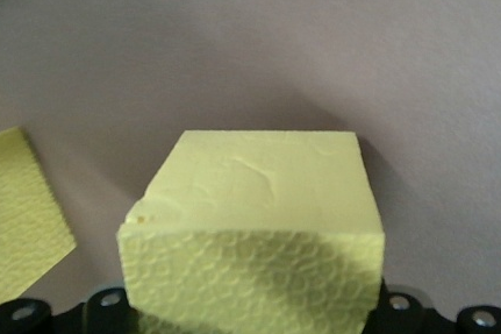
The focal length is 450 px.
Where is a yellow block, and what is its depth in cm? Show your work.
Pixel: (257, 203)
Edges: (120, 253), (383, 253)
Span in pixels = 383 - 120 = 263 px
True span ~ 5.9 cm
Depth = focal length * true span / span in pixels = 450 * 5.9 / 263 = 10.1 cm
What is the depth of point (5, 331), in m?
0.095
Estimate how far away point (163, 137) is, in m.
0.181
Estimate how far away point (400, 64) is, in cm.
15.9
